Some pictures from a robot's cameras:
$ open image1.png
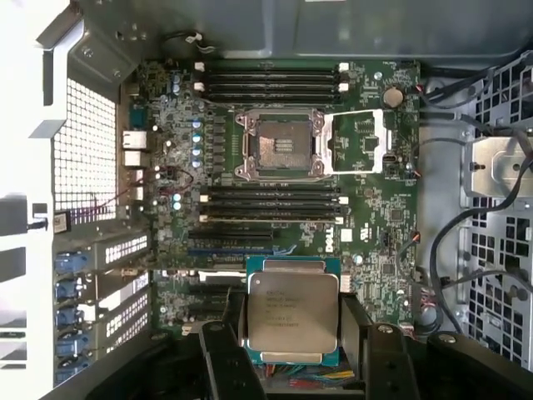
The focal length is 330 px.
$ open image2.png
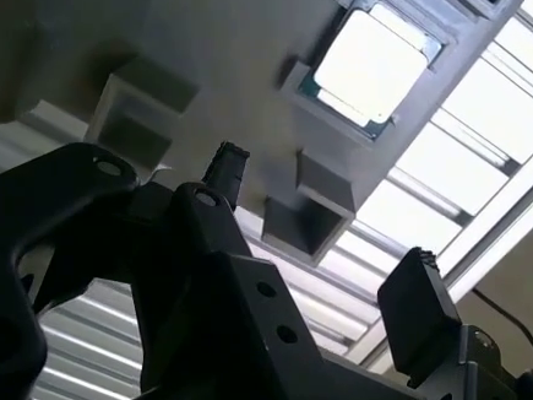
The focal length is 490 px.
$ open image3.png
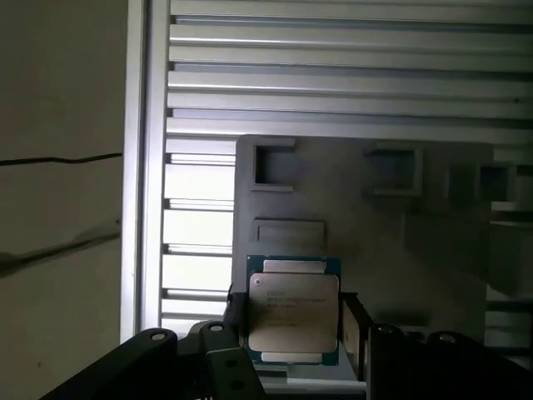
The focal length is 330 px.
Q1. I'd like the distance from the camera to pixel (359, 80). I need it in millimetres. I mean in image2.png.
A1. roughly 226 millimeters

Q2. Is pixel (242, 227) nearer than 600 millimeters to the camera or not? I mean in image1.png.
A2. yes

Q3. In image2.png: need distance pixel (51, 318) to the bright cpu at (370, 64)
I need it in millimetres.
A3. roughly 264 millimeters

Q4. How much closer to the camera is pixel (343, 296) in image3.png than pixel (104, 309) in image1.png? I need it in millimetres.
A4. 107 millimeters

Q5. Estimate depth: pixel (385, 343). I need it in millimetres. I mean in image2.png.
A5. roughly 333 millimeters

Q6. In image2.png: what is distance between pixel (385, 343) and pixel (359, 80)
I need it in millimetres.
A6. roughly 195 millimeters

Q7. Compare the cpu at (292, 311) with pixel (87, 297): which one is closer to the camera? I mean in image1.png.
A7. the cpu at (292, 311)

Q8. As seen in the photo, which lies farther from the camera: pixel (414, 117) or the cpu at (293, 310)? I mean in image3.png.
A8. pixel (414, 117)

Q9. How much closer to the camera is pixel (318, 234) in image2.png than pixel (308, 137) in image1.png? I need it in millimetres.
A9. 96 millimeters

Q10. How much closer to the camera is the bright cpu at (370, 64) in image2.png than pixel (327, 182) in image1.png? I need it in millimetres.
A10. 130 millimeters

